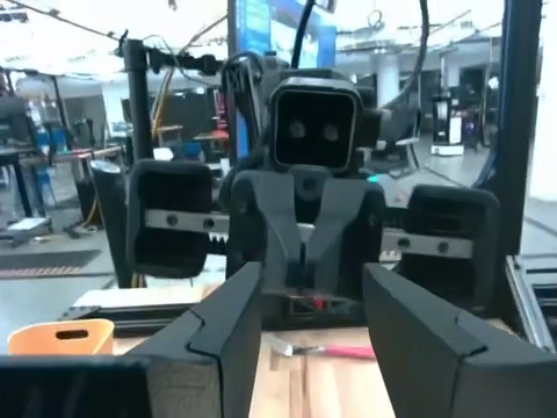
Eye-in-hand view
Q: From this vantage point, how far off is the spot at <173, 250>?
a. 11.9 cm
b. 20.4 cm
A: b
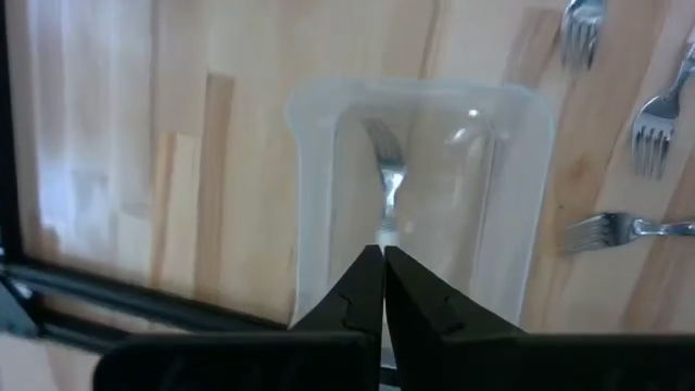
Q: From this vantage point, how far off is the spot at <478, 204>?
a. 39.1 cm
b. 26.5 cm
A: b
